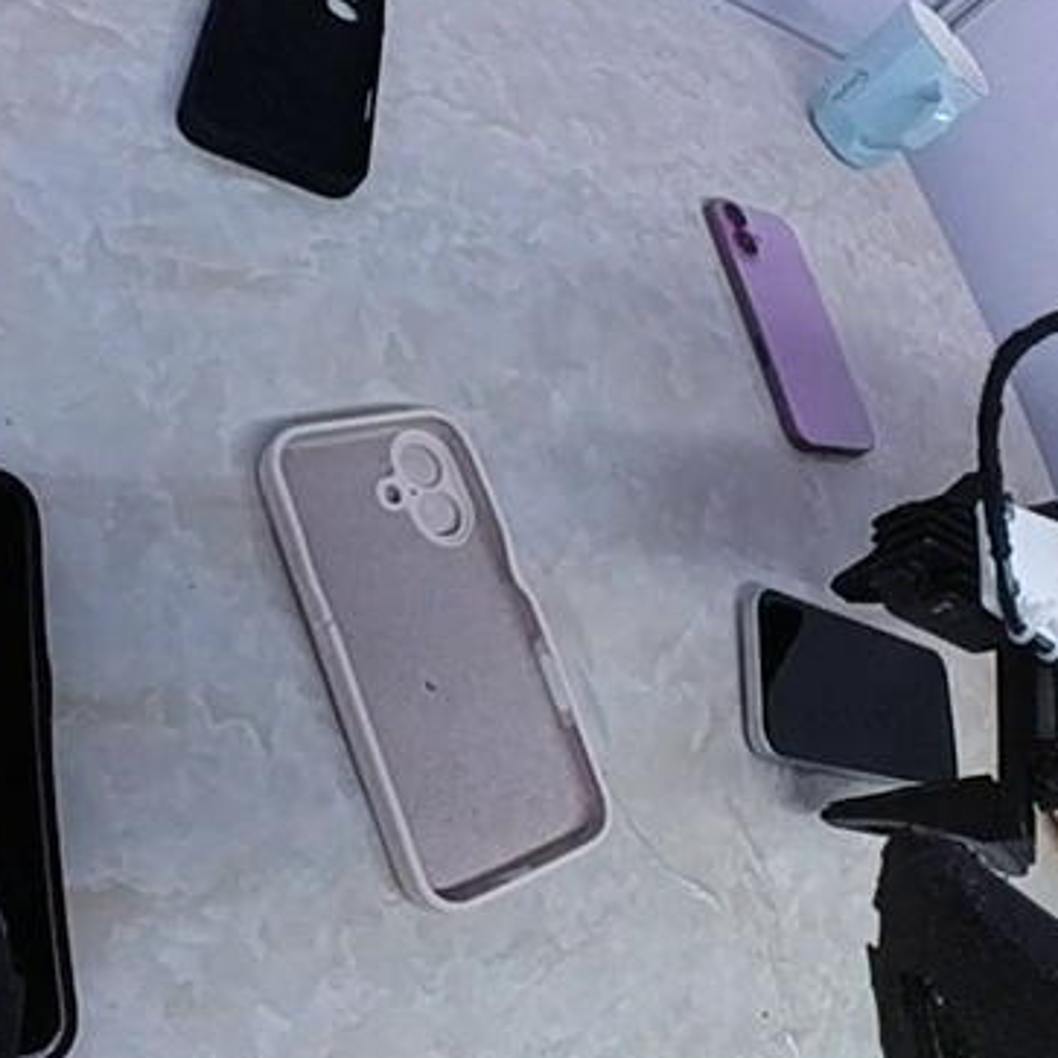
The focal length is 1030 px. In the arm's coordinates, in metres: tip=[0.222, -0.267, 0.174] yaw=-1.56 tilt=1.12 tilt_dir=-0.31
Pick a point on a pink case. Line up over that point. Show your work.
Pink case: at (429, 633)
Where the gripper would land: (75, 942)
Gap right in the image ≈ 0.102 m
Gap up in the image ≈ 0.101 m
Image right, in the arm's axes = (cos(yaw), sin(yaw)) = (cos(-1.56), sin(-1.56)) = (0.011, -1.000)
Image up, in the arm's axes = (-sin(yaw), cos(yaw)) = (1.000, 0.011)
Move = gap right × image right + gap up × image up = 0.102 × (0.011, -1.000) + 0.101 × (1.000, 0.011) = (0.102, -0.101) m
Goal = tip + move = (0.222, -0.267) + (0.102, -0.101) = (0.324, -0.368) m
Distance to move = √(0.102² + (-0.101)²) = 0.144 m
Lined up to begin with (within 0.02 m)? 0.144 ≥ 0.02, so no
